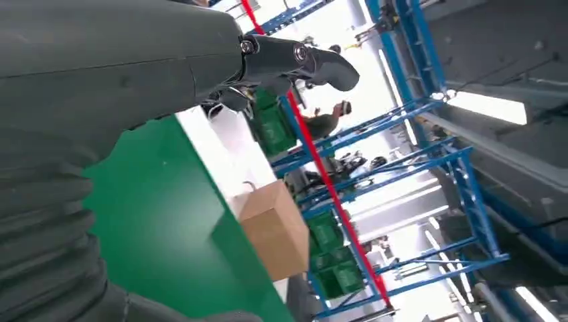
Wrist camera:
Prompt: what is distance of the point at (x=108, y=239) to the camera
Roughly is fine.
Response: ~38 cm

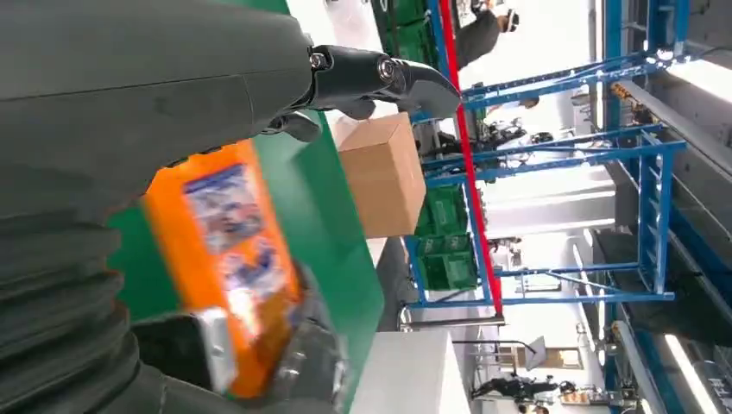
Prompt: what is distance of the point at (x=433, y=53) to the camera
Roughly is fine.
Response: ~214 cm

